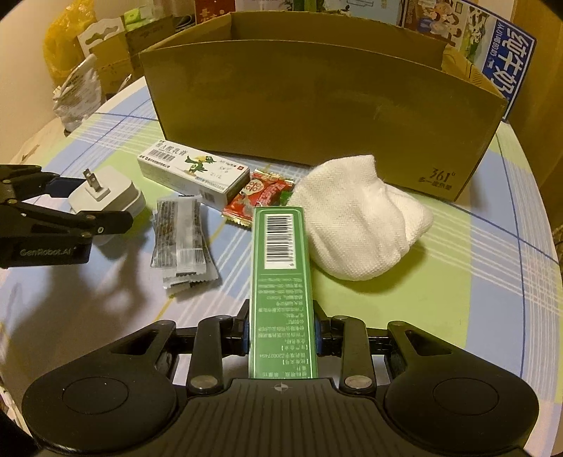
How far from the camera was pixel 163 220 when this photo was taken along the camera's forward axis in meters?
0.188

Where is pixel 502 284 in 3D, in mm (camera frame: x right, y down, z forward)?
(205, 39, 177)

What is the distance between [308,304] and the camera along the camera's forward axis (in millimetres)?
104

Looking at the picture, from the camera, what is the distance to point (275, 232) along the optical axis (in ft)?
0.420

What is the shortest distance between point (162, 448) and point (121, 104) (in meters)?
0.516

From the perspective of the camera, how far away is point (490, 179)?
0.821ft

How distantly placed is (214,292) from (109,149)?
0.890ft

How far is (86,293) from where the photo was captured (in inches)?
7.02

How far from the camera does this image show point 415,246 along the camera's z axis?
201mm

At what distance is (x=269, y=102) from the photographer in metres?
0.201

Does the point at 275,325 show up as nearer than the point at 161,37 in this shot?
Yes

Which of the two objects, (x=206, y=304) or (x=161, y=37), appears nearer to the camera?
(x=206, y=304)

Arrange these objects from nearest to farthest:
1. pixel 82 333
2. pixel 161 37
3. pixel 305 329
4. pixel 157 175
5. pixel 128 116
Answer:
pixel 305 329, pixel 82 333, pixel 157 175, pixel 128 116, pixel 161 37

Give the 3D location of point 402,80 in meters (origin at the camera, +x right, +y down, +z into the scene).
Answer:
(0.086, -0.115, 0.145)

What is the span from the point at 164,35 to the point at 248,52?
46.21 inches

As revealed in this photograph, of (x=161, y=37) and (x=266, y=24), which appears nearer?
(x=266, y=24)

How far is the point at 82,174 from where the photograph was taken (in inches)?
10.36

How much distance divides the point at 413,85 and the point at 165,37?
1264mm

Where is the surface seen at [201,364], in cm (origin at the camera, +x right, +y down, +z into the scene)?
(-2.2, 3.3, 6.4)

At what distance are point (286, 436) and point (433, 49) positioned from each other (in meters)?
0.411

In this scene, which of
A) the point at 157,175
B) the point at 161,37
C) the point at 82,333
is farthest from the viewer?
the point at 161,37

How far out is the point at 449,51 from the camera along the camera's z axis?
0.713 feet

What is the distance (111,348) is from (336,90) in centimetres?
20.7
